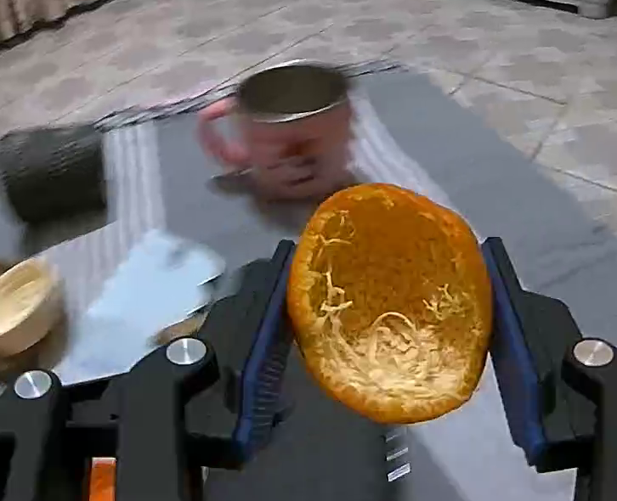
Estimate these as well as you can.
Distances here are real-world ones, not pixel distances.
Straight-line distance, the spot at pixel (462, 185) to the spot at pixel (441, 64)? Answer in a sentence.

The Euclidean distance from the spot at pixel (462, 185) to the spot at pixel (441, 64) measures 1282 mm.

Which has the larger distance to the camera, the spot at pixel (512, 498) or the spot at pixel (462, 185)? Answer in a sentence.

From the camera's viewpoint, the farther of the spot at pixel (512, 498) and the spot at pixel (462, 185) is the spot at pixel (462, 185).

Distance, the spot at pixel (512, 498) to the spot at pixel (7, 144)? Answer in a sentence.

Measured in 3D, the distance from the spot at pixel (512, 498) to the spot at pixel (7, 144) is 345 mm.

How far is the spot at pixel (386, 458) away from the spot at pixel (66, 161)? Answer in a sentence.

The 3D distance between the spot at pixel (386, 458) and the spot at pixel (66, 161) comes to 255 mm.

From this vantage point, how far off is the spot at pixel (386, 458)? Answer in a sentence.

The distance between the camera and the spot at pixel (386, 458) comes out to 198 mm.

